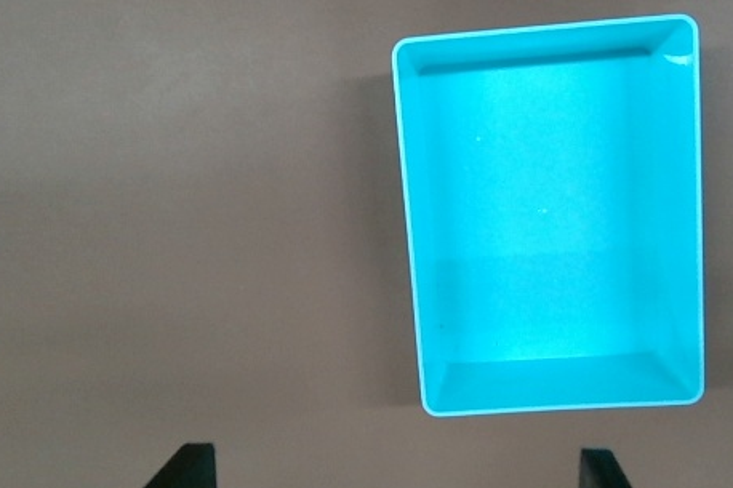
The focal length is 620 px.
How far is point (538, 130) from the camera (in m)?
0.607
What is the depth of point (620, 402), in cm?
53.9
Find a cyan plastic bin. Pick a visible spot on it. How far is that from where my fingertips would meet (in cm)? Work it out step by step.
Where the fingertips would meet: at (403, 458), depth: about 16.4 cm
Cyan plastic bin: at (548, 135), depth: about 60.7 cm
Ahead = object depth - fingertip depth = 60.7 - 16.4 = 44.3 cm
Right of the fingertips: about 11.3 cm
Down from the fingertips: about -15.5 cm
Total distance = sqrt(ahead^2 + right^2 + down^2) = sqrt(44.3^2 + 11.3^2 + (-15.5)^2) = 48.3 cm
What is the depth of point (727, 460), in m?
0.645
